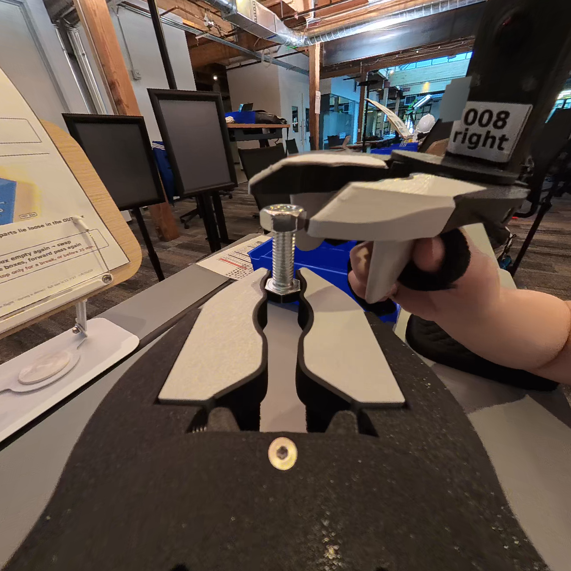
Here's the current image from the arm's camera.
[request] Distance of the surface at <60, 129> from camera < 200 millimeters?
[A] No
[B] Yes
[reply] [A]
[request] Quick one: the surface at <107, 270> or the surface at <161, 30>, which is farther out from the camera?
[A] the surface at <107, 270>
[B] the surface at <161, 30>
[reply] [B]
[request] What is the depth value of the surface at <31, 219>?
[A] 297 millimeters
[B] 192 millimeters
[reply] [A]
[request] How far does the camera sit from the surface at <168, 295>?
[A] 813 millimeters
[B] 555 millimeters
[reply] [B]
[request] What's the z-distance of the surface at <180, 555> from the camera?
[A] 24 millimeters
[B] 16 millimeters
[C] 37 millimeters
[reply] [C]
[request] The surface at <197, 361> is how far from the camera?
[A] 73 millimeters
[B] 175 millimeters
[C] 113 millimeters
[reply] [A]
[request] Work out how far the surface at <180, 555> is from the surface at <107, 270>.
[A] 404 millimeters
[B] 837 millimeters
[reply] [A]
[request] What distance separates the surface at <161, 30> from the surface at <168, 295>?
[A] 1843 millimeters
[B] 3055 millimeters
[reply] [A]
